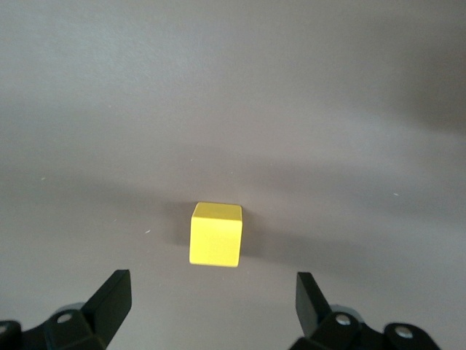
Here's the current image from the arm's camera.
**Planning a pinch grasp on the yellow block: how wide is it? I need it in centimeters.**
4.8

**How much distance separates the camera from the yellow block? I need it in centimeters.**
27.4

